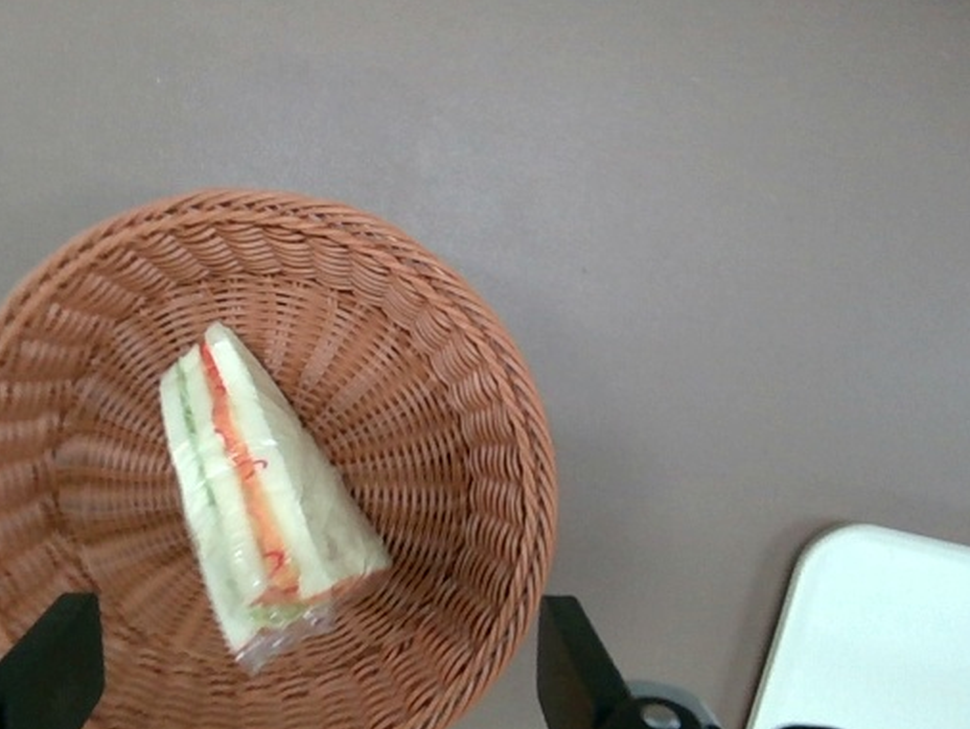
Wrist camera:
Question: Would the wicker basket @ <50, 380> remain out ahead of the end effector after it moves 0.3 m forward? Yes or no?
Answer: No.

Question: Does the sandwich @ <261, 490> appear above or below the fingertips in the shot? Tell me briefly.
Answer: In the shot, the sandwich @ <261, 490> is above the fingertips.

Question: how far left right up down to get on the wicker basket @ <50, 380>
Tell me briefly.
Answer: Roughly 0.154 m to the left and 0.011 m up.

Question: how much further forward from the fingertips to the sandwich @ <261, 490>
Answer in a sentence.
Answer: I'd say 0.137 m.

